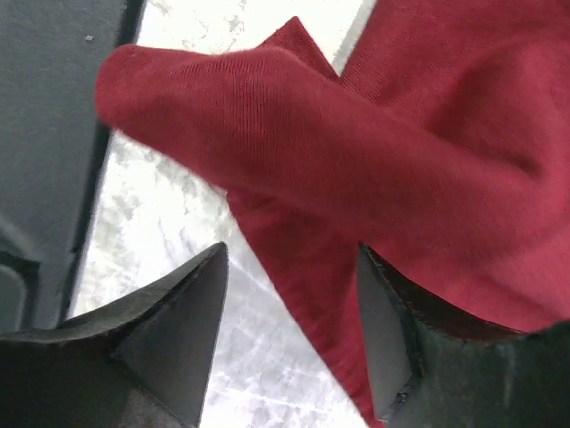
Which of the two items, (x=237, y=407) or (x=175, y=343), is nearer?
(x=175, y=343)

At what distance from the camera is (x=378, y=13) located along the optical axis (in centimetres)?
12.6

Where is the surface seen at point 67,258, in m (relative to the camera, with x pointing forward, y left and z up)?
(0.166, 0.090, -0.018)

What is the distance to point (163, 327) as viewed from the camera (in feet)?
0.277

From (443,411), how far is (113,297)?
0.152 m

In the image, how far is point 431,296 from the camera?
0.093 meters

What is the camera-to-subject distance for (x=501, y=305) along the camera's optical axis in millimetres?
170

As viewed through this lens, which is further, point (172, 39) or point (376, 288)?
point (172, 39)

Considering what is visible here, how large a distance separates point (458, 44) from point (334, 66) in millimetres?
43

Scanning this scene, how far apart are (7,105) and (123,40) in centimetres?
4.8

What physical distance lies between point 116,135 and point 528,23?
0.492 feet

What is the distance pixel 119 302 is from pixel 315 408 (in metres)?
0.146

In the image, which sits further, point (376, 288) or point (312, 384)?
point (312, 384)

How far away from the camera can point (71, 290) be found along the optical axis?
0.568 ft

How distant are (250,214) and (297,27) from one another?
0.070 metres

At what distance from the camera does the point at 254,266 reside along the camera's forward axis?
167 mm

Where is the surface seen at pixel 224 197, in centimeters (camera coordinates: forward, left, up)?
(15.5, 2.4, 0.7)

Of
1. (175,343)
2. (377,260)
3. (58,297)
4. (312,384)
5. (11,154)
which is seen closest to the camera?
(175,343)

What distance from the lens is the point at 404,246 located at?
16.0cm

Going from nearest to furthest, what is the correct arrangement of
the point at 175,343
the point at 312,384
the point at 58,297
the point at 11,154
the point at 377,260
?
1. the point at 175,343
2. the point at 377,260
3. the point at 11,154
4. the point at 58,297
5. the point at 312,384

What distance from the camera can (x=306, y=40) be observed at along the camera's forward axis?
128 millimetres

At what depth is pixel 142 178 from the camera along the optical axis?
0.152 m

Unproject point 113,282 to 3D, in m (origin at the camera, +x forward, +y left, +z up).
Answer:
(0.171, 0.073, -0.029)
